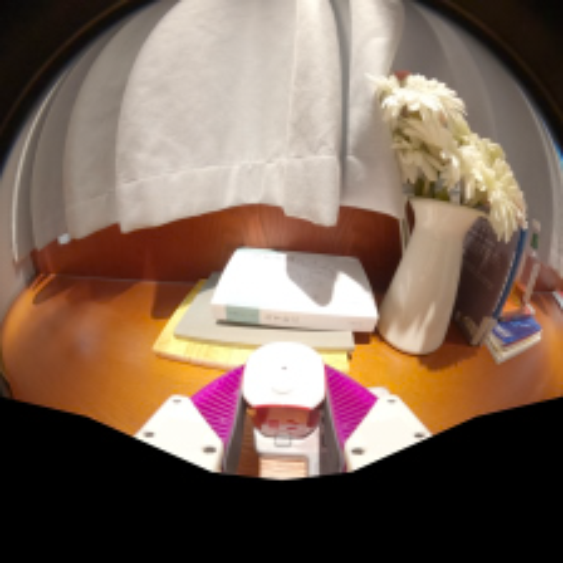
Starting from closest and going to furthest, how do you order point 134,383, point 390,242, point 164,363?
point 134,383, point 164,363, point 390,242

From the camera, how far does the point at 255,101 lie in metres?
0.255

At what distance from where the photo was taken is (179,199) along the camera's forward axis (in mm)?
257

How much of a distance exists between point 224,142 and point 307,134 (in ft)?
0.512

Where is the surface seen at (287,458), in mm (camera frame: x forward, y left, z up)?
(150, -5, -162)

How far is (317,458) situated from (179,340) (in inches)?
9.49

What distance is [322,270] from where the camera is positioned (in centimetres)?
34.2

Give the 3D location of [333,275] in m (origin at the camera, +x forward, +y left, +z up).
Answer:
(0.332, -0.078, 0.009)

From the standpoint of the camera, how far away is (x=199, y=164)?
257 mm

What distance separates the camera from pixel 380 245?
1.232ft

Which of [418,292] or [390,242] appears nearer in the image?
[418,292]

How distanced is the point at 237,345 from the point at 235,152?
0.284 m

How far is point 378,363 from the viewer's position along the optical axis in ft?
0.880

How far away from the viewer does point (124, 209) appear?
0.705ft

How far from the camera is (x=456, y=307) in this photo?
321 millimetres

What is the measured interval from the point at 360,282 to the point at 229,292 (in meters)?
0.191

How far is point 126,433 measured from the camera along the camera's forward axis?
0.517 ft

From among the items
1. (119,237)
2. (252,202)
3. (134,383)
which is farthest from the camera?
(119,237)

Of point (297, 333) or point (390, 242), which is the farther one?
point (390, 242)

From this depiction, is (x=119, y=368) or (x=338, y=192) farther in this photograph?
(x=119, y=368)

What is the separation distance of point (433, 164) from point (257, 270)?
0.280m

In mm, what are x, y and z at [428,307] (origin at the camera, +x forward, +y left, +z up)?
(242, -194, -36)

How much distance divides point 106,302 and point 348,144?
22.12 inches
